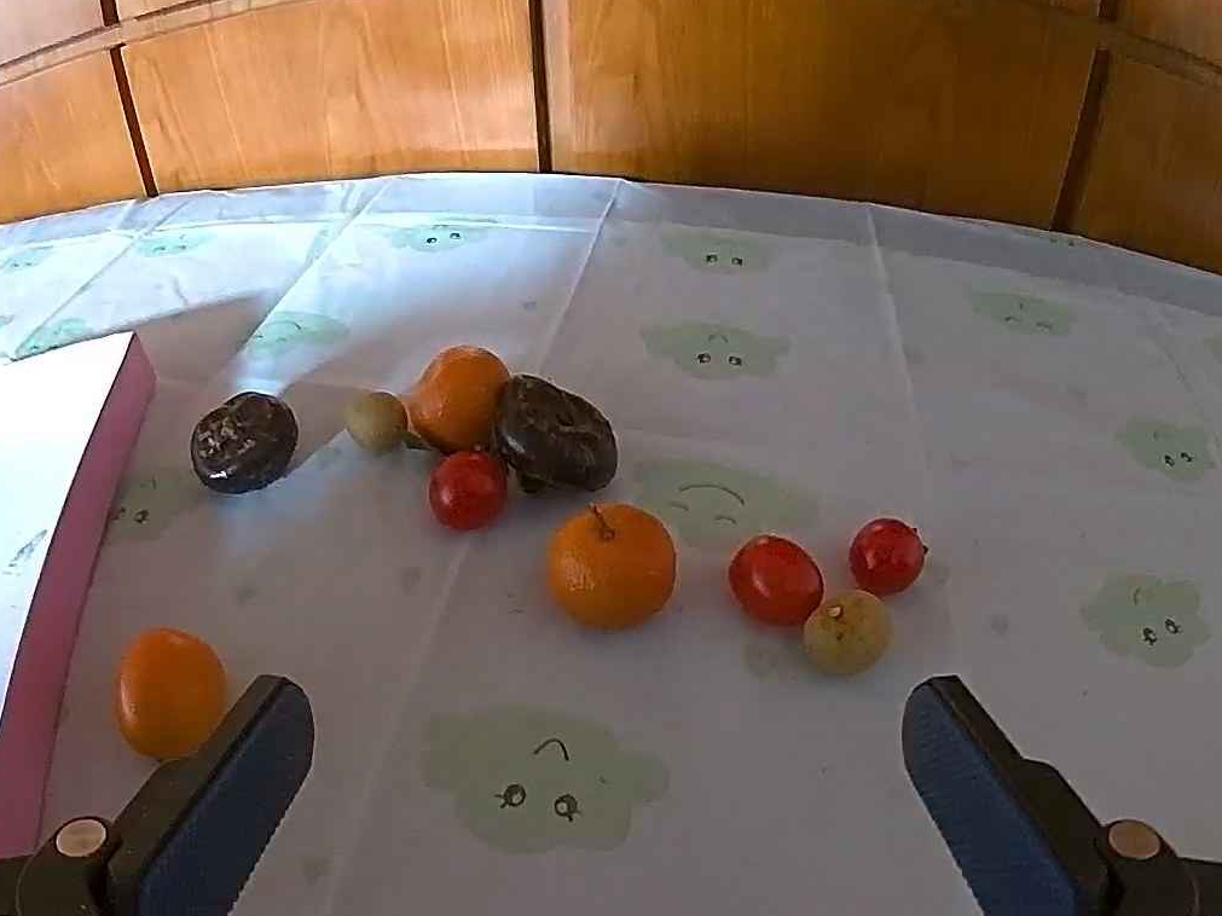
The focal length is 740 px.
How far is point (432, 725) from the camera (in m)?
0.20
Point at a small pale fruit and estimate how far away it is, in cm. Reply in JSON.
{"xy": [849, 631], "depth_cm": 20.6}
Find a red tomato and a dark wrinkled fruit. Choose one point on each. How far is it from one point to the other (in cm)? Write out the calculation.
Red tomato: at (775, 577), depth ~ 22.4 cm
Dark wrinkled fruit: at (552, 440), depth ~ 25.3 cm
Offset across the image ~ 8.2 cm
Depth offset = 25.3 - 22.4 = 2.9 cm
Straight-line distance = sqrt(offset across the image**2 + depth offset**2) = sqrt(8.2**2 + 2.9**2) = 8.7 cm
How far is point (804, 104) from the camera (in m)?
0.44
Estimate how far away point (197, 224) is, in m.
0.47
